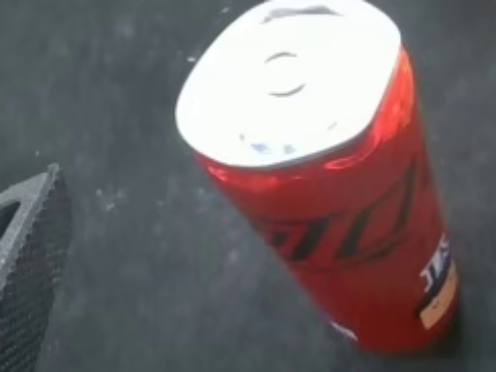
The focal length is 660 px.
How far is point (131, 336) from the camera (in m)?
0.315
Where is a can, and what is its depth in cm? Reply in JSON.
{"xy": [297, 100], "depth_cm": 15.7}
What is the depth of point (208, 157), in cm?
15.9
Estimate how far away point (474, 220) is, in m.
0.283
